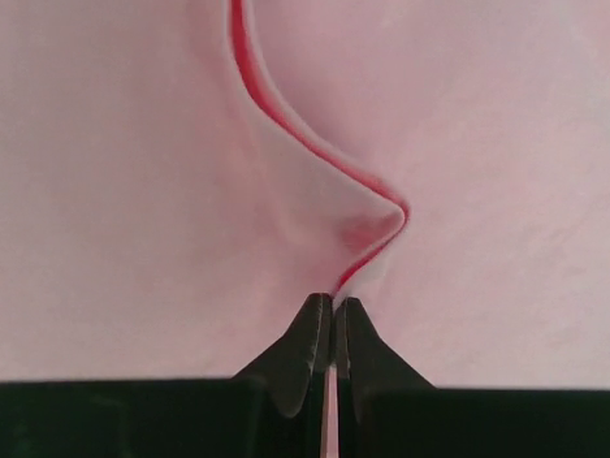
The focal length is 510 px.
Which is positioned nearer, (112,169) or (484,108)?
(112,169)

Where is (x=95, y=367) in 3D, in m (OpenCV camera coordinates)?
(-0.069, 0.046, 0.172)

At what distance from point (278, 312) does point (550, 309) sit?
0.400 feet

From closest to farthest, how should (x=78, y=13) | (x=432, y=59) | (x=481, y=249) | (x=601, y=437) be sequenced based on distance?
(x=601, y=437) < (x=78, y=13) < (x=432, y=59) < (x=481, y=249)

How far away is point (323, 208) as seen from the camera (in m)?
0.173

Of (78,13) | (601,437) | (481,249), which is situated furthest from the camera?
(481,249)

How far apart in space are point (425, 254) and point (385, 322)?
3.1 centimetres

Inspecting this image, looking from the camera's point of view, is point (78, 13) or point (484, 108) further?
point (484, 108)

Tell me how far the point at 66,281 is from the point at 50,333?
18mm

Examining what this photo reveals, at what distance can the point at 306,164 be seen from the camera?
0.167 m

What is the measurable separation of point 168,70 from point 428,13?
8.4 cm

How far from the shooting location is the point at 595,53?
0.601 feet

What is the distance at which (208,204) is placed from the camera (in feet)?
0.543

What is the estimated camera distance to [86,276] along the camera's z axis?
0.535 ft

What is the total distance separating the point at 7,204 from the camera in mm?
152

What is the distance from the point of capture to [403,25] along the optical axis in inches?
6.42

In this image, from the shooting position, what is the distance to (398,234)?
7.26 inches

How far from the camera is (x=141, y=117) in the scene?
6.04 inches

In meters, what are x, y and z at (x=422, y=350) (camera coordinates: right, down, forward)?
(0.048, 0.050, 0.204)

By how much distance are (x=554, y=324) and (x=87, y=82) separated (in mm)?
205

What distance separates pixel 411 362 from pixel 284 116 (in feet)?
0.365

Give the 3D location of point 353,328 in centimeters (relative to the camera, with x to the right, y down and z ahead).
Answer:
(1.1, 2.2, 10.9)
